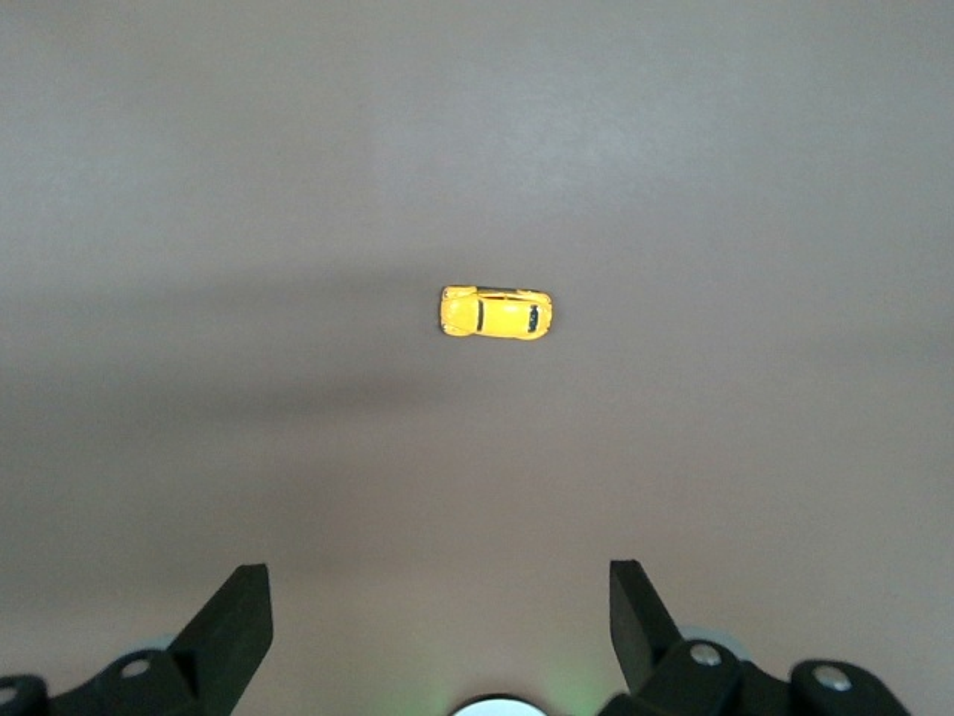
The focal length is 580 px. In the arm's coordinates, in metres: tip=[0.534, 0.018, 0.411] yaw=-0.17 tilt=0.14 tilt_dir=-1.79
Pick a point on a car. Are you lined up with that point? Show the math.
Car: pixel (495, 313)
Spot straight below the gripper: (467, 316)
Gap right in the image ≈ 0.026 m
Gap up in the image ≈ 0.002 m
Image right, in the arm's axes = (cos(yaw), sin(yaw)) = (cos(-0.17), sin(-0.17)) = (0.986, -0.169)
Image up, in the arm's axes = (-sin(yaw), cos(yaw)) = (0.169, 0.986)
Move = gap right * image right + gap up * image up = 0.026 * (0.986, -0.169) + 0.002 * (0.169, 0.986) = (0.026, -0.002) m
New position = tip + move = (0.534, 0.018) + (0.026, -0.002) = (0.560, 0.016) m
Length of the move = sqrt(0.026^2 + (-0.002)^2) = 0.026 m
Lined up (within 0.02 m)? 0.026 >= 0.02, so no
